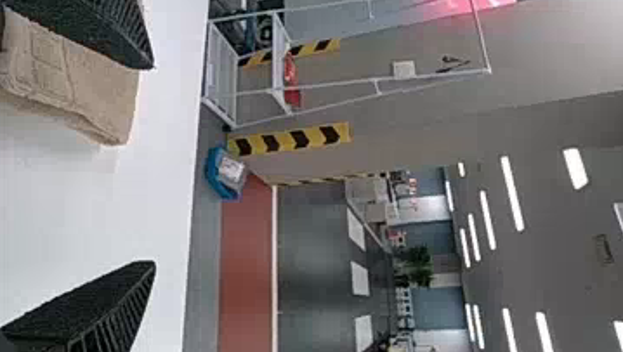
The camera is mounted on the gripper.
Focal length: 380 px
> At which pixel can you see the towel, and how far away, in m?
<70, 78>, 0.30 m
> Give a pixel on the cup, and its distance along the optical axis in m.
No cup in view, so I can't say.
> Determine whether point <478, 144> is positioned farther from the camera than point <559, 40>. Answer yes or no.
yes
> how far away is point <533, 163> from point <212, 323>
around 4.50 m
